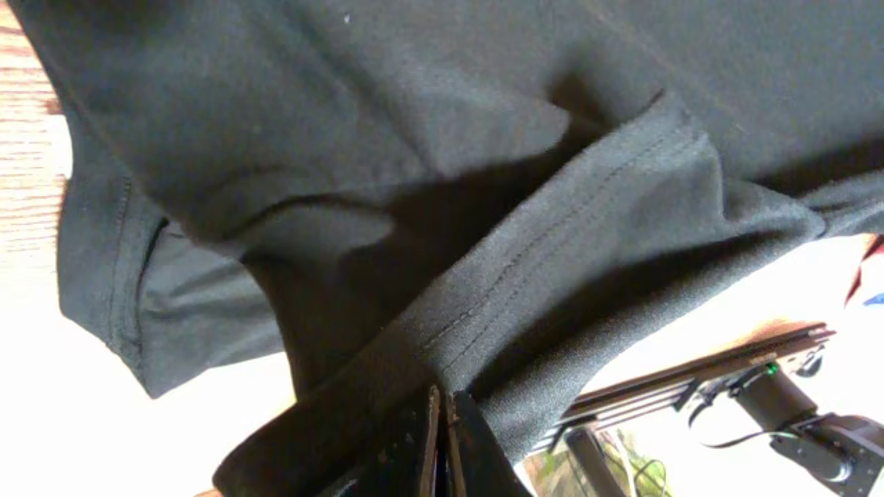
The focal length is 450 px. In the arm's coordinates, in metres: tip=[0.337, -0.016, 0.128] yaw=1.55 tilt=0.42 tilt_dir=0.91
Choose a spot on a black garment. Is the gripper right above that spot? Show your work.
Black garment: at (361, 142)
Spot straight below the gripper: (339, 143)
Offset right in the image ≈ 0.009 m
Offset up in the image ≈ -0.002 m
Image right, in the arm's axes = (cos(yaw), sin(yaw)) = (cos(1.55), sin(1.55)) = (0.021, 1.000)
Image up, in the arm's axes = (-sin(yaw), cos(yaw)) = (-1.000, 0.021)
Move = offset right × image right + offset up × image up = 0.009 × (0.021, 1.000) + (-0.002) × (-1.000, 0.021) = (0.002, 0.009) m
New position = tip + move = (0.337, -0.016) + (0.002, 0.009) = (0.339, -0.007) m
Length of the move = √(0.002² + 0.009²) = 0.009 m
Lined up (within 0.02 m)? 0.009 < 0.02, so yes
